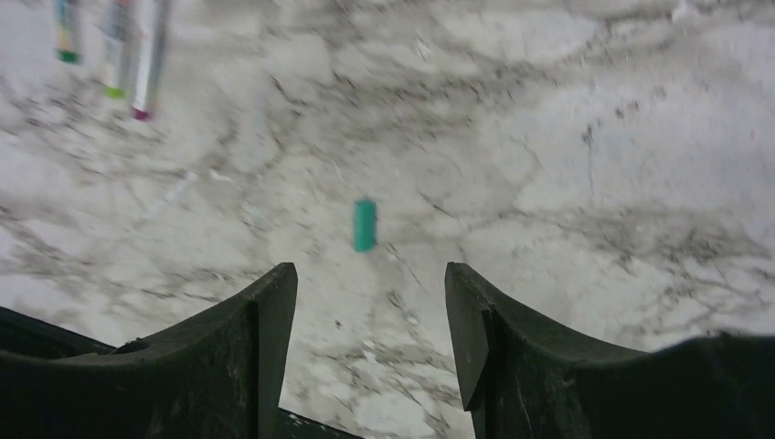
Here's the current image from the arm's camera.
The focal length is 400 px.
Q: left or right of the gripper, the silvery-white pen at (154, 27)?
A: left
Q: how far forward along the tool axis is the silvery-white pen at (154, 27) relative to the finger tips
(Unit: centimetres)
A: 17.5
